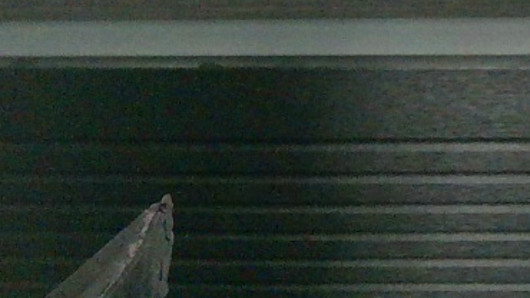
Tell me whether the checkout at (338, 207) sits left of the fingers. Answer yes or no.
yes
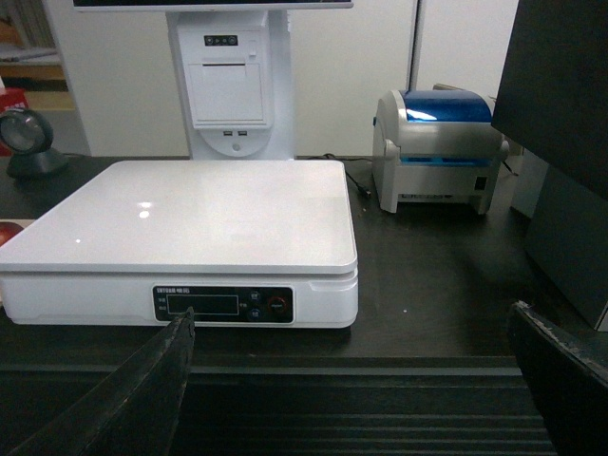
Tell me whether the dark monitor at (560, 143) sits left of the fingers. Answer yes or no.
no
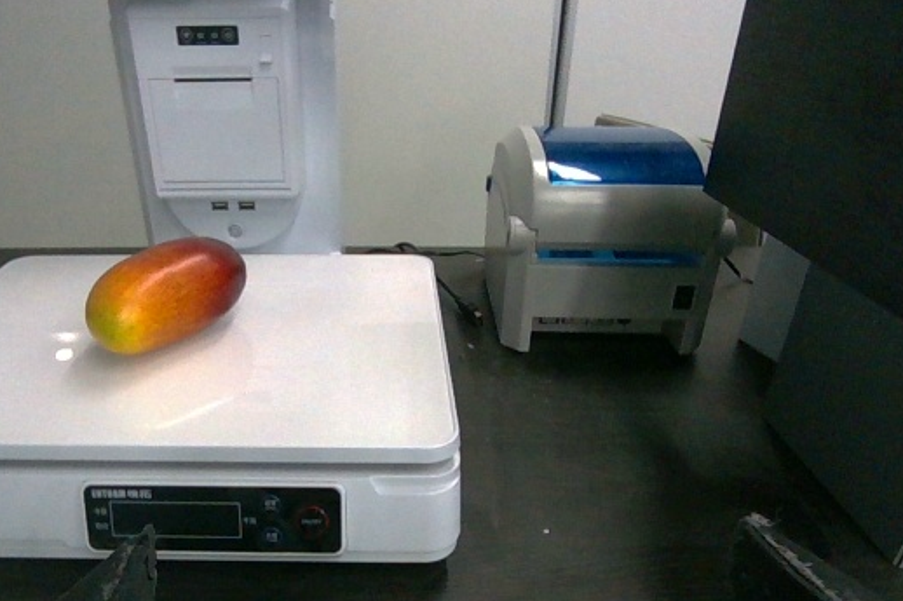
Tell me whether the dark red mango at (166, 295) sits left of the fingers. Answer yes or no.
yes
